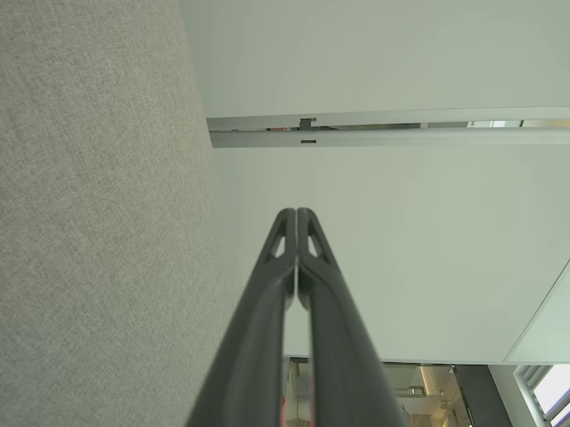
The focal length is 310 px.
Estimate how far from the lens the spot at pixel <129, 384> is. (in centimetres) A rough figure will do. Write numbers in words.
twenty-two centimetres
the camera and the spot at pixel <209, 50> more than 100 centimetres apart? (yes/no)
no
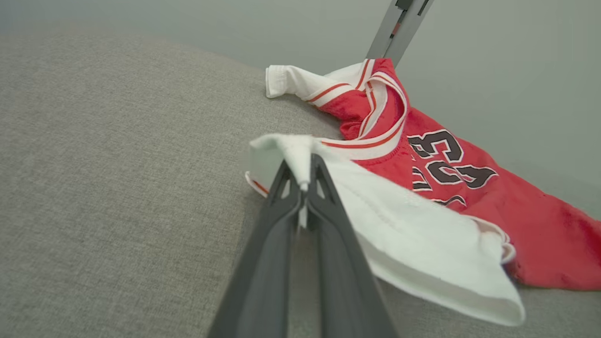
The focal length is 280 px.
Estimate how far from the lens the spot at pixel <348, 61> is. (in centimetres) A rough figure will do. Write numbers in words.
sixty-three centimetres
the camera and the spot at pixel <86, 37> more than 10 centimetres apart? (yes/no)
yes
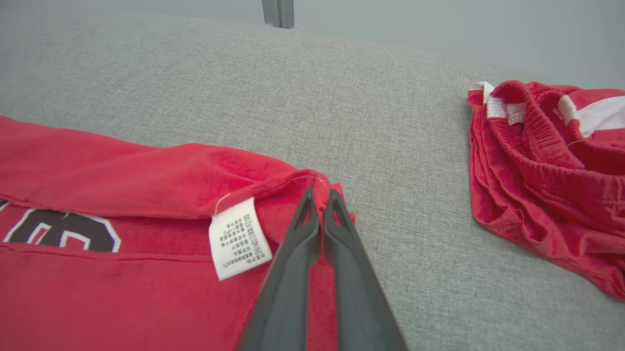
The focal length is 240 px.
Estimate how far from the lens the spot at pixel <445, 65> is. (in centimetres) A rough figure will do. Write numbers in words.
twenty-seven centimetres
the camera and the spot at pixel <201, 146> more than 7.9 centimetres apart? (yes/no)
yes
